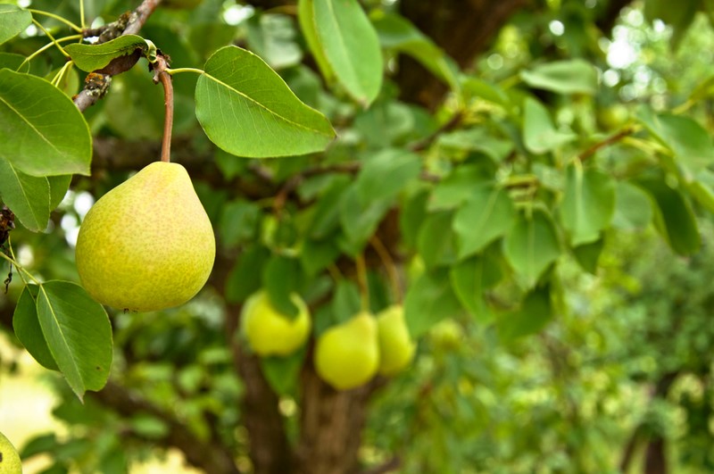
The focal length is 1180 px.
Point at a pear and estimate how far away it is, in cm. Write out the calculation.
Position in the image: (146, 242)
Edge pixels: (109, 304), (187, 174)
Span in pixels = sqrt((187 - 109)^2 + (304 - 174)^2) = 152 px
Physical span ≈ 7.8 cm
Depth = focal length * physical span / span in pixels = 1180 * 7.8 / 152 = 60.6 cm
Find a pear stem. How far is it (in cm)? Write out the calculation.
Position in the image: (167, 103)
Edge pixels: (161, 54), (169, 162)
Span in pixels = sqrt((169 - 161)^2 + (162 - 54)^2) = 108 px
Physical span ≈ 5.5 cm
Depth = focal length * physical span / span in pixels = 1180 * 5.5 / 108 = 60.1 cm
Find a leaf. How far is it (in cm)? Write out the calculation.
Position in the image: (254, 109)
Edge pixels: (201, 75), (320, 150)
Span in pixels = sqrt((320 - 201)^2 + (150 - 75)^2) = 141 px
Physical span ≈ 7.6 cm
Depth = focal length * physical span / span in pixels = 1180 * 7.6 / 141 = 63.6 cm
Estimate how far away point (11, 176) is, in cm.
60.6
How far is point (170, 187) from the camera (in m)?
0.63
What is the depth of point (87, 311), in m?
0.63
